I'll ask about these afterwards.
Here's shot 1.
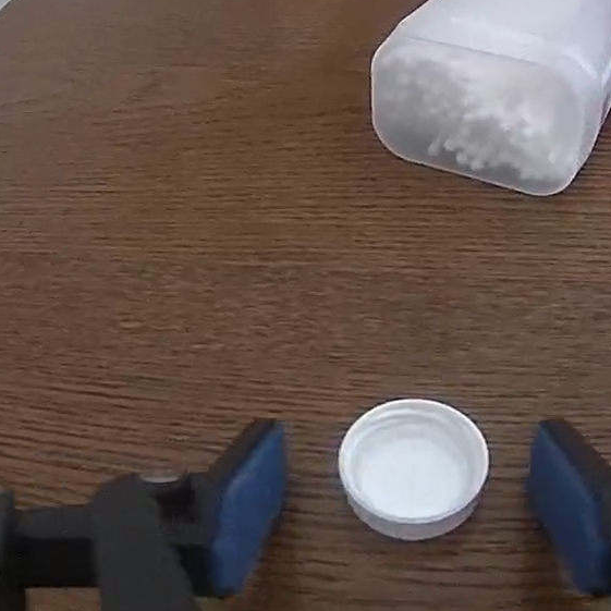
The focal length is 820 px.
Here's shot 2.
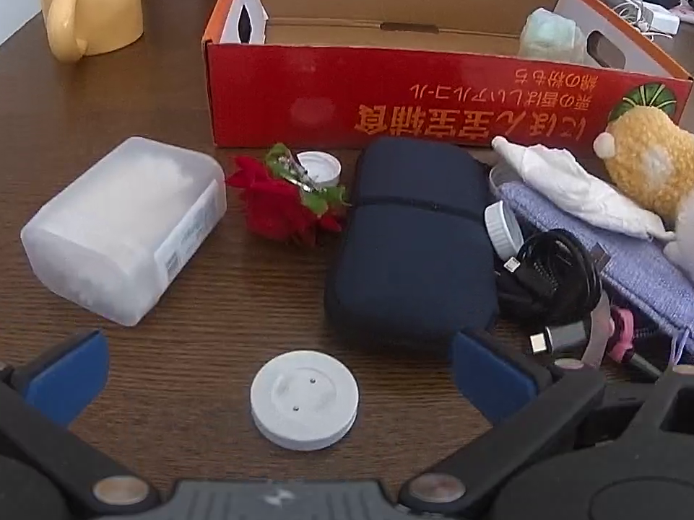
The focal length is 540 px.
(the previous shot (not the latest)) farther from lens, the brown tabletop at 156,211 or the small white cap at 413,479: brown tabletop
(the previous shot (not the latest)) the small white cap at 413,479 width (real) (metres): 0.030
